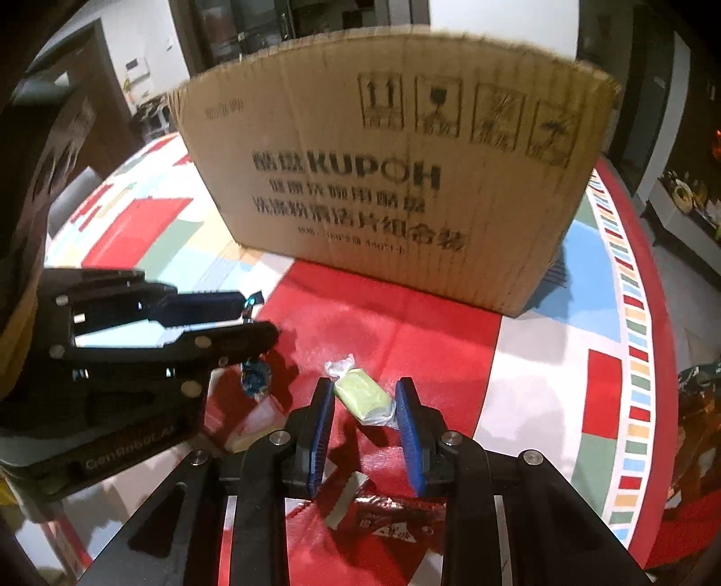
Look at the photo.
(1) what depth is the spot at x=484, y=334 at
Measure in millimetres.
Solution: It's about 164 millimetres away.
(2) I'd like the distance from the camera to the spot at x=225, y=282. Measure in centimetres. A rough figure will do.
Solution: Somewhere near 21 centimetres.
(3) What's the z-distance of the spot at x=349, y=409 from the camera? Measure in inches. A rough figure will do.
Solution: About 4 inches from the camera.
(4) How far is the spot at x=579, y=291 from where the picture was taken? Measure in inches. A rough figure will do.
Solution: It's roughly 7 inches from the lens.
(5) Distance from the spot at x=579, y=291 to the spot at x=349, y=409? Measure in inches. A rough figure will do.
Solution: Looks like 8 inches.
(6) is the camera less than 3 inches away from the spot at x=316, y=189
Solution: no
